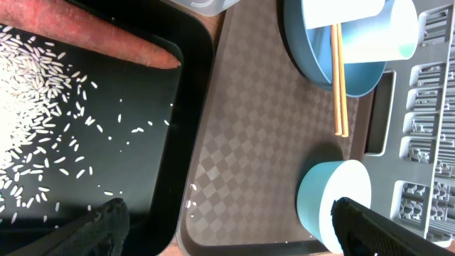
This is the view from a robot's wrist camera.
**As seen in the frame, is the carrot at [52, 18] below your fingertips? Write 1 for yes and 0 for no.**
0.

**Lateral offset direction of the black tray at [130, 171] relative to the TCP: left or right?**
Left.

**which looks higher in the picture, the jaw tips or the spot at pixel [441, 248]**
The jaw tips.

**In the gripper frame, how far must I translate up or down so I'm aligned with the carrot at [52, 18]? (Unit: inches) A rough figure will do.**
3 in up.

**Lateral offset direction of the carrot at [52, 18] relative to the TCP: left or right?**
Left.

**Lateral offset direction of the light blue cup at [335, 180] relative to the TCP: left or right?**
Right.

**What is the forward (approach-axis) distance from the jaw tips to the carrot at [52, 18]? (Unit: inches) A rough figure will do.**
3 in.

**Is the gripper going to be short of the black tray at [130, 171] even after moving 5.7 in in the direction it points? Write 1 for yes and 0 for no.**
0

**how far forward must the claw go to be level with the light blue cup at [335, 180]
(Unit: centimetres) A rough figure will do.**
15 cm.

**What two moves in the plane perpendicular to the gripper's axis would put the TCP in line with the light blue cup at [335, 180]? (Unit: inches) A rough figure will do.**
5 in to the right and 4 in down.

